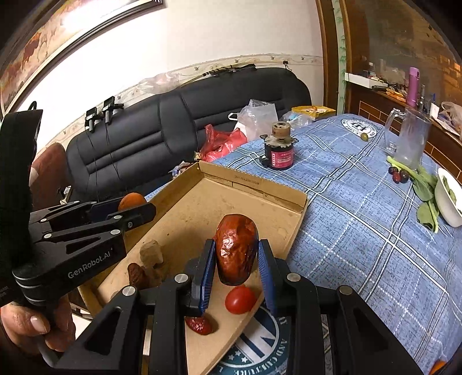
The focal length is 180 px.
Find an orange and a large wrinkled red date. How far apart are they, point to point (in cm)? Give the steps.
Orange: pixel (133, 199), depth ≈ 15.2 cm
Large wrinkled red date: pixel (236, 236), depth ≈ 10.6 cm
Gap in the image plane ≈ 10.1 cm
Depth gap = 15.2 - 10.6 = 4.6 cm
Total distance = √(gap in the image plane² + depth gap²) = √(10.1² + 4.6²) = 11.1 cm
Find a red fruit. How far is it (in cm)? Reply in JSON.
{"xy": [201, 326], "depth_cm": 14.3}
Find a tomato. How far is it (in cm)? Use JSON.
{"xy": [239, 301], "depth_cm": 15.5}
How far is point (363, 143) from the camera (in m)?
0.368
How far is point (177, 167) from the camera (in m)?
0.960
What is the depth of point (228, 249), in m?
0.103
